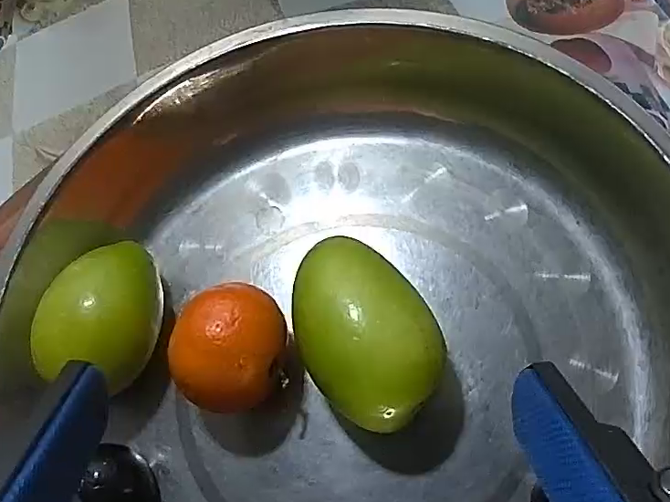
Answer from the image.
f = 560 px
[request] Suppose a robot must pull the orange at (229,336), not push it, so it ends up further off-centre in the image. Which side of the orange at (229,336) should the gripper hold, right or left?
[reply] Left
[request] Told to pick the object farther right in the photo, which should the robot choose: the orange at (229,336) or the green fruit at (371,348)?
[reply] The green fruit
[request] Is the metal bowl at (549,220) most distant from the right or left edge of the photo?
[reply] Left
